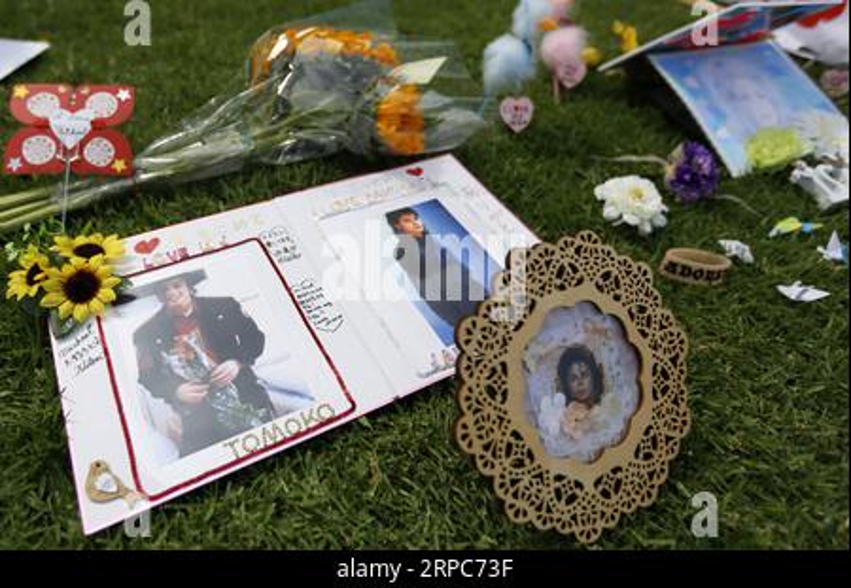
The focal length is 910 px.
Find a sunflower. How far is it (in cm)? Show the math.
Pixel: (80, 288)
Endpoints: (42, 301), (120, 278)
Apparent size = √((120 - 42)² + (301 - 278)²) = 81 px
Physical size ≈ 6.1 cm
Depth = focal length · physical size / apparent size = 910 · 6.1 / 81 = 68.5 cm
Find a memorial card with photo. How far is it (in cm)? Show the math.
Pixel: (275, 329)
Endpoints: (70, 443), (502, 205)
Apparent size = √((502 - 70)² + (443 - 205)²) = 493 px
Physical size ≈ 38.4 cm
Depth = focal length · physical size / apparent size = 910 · 38.4 / 493 = 70.9 cm
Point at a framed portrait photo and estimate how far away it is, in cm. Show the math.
Pixel: (573, 388)
Endpoints: (573, 237), (581, 539)
Apparent size = √((581 - 573)² + (539 - 237)²) = 302 px
Physical size ≈ 20.9 cm
Depth = focal length · physical size / apparent size = 910 · 20.9 / 302 = 63.0 cm
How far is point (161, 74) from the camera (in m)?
1.006
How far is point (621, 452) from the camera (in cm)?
63.5
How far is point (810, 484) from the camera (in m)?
0.672
